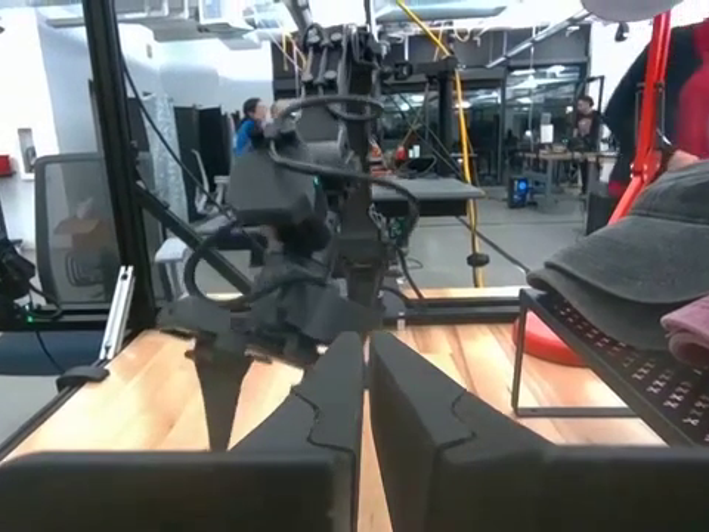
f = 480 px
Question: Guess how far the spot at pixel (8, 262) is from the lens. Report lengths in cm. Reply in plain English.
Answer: In camera coordinates, the spot at pixel (8, 262) has a depth of 73.3 centimetres.

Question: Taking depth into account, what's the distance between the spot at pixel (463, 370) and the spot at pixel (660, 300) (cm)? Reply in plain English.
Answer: In the real scene, the spot at pixel (463, 370) and the spot at pixel (660, 300) are separated by 30.7 centimetres, point to point.

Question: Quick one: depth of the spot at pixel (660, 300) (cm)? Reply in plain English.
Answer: Measured from the camera, the spot at pixel (660, 300) is 33.0 centimetres away.

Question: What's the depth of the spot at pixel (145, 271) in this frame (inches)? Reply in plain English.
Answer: The spot at pixel (145, 271) is at a depth of 28.9 inches.

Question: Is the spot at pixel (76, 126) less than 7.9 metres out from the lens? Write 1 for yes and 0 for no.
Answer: 1

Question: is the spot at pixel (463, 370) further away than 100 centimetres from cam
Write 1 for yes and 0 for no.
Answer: 0

